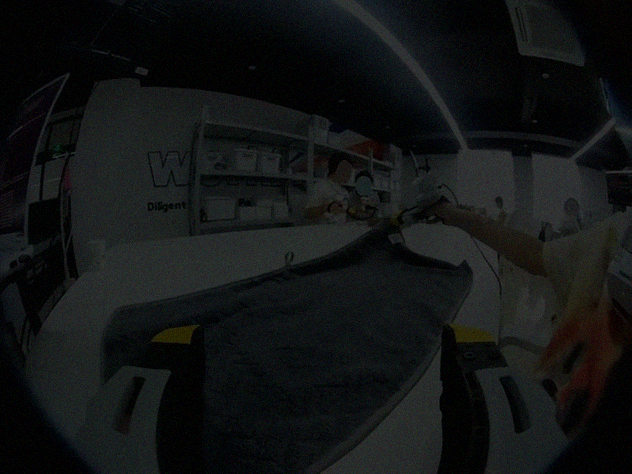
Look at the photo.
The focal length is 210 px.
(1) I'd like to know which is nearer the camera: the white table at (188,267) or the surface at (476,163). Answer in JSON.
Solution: {"value": "white table at (188,267)"}
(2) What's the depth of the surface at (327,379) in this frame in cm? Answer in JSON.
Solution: {"value_cm": 16}
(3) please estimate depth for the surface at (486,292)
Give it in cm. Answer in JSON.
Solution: {"value_cm": 32}
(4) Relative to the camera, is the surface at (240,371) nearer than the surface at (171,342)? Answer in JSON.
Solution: {"value": false}
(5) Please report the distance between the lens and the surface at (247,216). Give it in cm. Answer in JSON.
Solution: {"value_cm": 251}
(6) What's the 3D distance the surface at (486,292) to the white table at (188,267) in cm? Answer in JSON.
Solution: {"value_cm": 70}
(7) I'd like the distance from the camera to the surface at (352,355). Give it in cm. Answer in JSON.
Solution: {"value_cm": 19}
